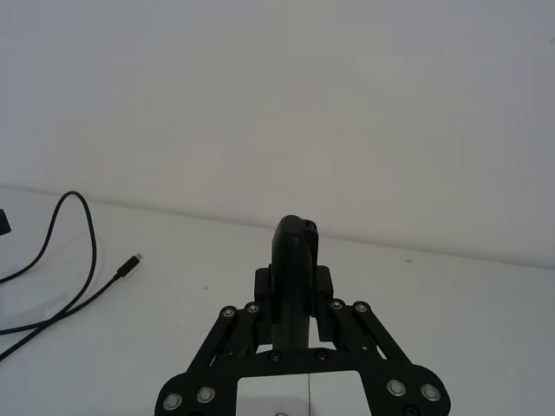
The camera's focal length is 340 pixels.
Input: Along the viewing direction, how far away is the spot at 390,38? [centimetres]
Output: About 44.4 cm.
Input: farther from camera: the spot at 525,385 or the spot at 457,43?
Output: The spot at 457,43.
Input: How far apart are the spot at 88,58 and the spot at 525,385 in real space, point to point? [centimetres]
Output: About 70.5 cm.
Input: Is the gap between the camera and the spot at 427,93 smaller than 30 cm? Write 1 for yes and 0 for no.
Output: 0
